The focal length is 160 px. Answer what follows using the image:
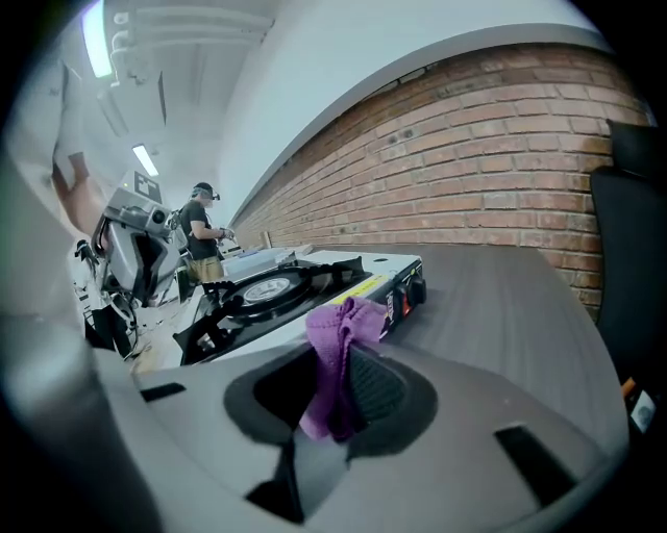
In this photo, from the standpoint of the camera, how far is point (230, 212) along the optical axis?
2703 mm

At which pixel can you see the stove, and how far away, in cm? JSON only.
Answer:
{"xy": [312, 278], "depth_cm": 21.0}

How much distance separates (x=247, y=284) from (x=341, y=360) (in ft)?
0.70

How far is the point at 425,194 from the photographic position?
51.8 cm

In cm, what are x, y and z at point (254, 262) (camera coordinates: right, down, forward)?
(-71.5, -0.4, 138.3)

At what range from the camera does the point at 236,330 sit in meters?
0.13

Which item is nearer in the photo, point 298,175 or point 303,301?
point 303,301

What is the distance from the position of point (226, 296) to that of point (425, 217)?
666 millimetres

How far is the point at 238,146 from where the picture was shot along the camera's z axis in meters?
1.51

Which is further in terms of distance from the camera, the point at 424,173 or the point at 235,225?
the point at 235,225

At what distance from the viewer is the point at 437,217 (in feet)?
1.69

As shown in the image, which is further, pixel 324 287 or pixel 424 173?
pixel 424 173

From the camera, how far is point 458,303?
0.21 m

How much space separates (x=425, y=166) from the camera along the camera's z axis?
48.0 centimetres

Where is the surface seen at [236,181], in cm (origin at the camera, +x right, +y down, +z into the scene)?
(-134.2, -115.2, 187.2)

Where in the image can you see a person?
(205, 238)

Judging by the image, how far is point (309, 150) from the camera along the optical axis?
2.922ft

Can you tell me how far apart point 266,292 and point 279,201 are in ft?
4.53

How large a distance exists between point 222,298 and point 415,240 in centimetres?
67.0

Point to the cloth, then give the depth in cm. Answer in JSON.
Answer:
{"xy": [343, 325], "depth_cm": 10.0}
